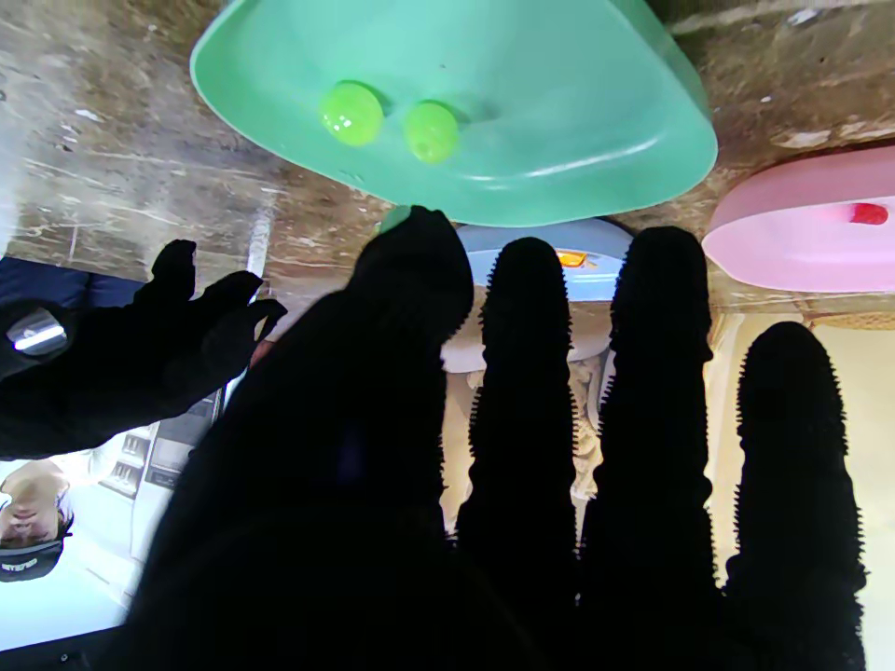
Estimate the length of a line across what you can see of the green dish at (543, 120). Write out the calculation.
True size ~ 14.3 cm
Edge pixels: (228, 124), (711, 124)
Size in pixels = 711 - 228 = 483 px
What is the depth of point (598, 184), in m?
0.189
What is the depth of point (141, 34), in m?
0.156
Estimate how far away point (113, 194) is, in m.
0.321
